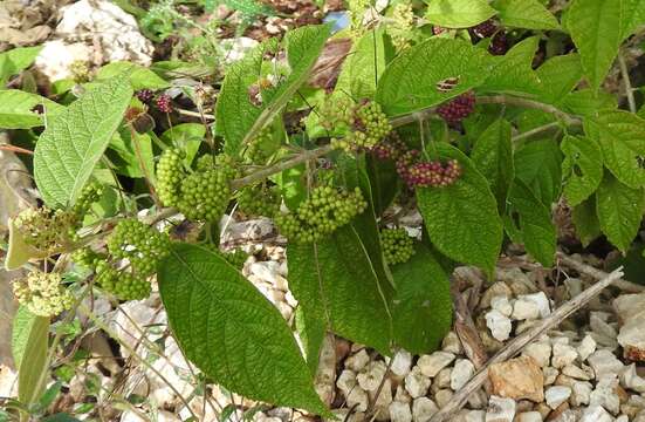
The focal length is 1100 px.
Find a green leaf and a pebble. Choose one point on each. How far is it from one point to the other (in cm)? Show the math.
Green leaf: at (233, 329), depth ≈ 60.4 cm
Pebble: at (517, 379), depth ≈ 76.0 cm
Difference in the image plane ≈ 19.0 cm
Depth difference = 76.0 − 60.4 = 15.6 cm
Straight-line distance = √(difference in the image plane² + depth difference²) = √(19.0² + 15.6²) = 24.6 cm
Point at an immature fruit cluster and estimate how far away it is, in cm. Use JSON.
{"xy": [321, 213], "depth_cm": 64.3}
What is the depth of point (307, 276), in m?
0.680
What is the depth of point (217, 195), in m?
0.611
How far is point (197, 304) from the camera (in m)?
0.611
